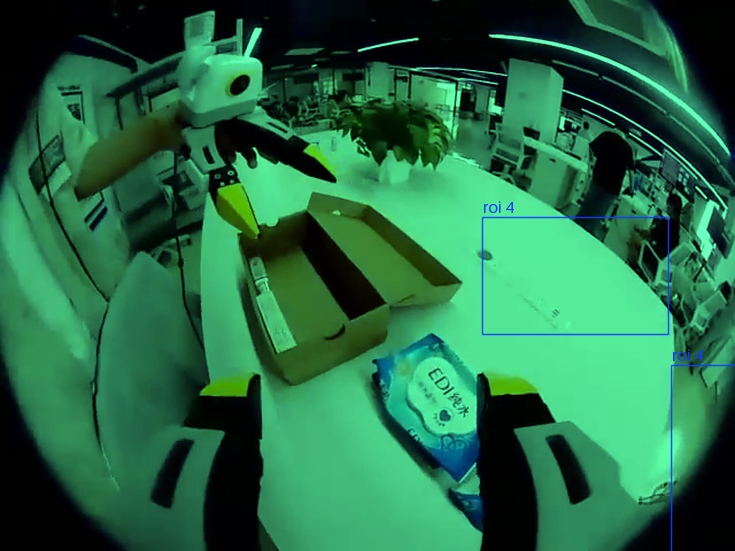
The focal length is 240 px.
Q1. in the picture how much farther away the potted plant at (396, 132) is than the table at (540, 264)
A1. 14.9 centimeters

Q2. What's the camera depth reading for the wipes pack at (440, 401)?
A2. 24.6 centimeters

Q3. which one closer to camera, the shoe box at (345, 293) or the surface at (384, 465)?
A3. the surface at (384, 465)

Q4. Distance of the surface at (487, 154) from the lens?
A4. 361.9 centimeters

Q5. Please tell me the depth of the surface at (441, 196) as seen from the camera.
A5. 73.7 centimeters

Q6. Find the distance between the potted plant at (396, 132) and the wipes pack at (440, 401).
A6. 69.3 centimeters

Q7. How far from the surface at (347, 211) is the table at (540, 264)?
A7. 49.1 centimeters

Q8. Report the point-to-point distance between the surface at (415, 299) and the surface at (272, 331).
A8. 18.9 centimeters

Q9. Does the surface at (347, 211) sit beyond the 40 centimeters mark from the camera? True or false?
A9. true

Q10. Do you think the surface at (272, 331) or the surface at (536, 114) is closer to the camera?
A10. the surface at (272, 331)

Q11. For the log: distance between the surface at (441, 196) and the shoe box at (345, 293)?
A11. 51.4 centimeters

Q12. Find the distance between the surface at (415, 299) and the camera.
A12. 30.4 centimeters

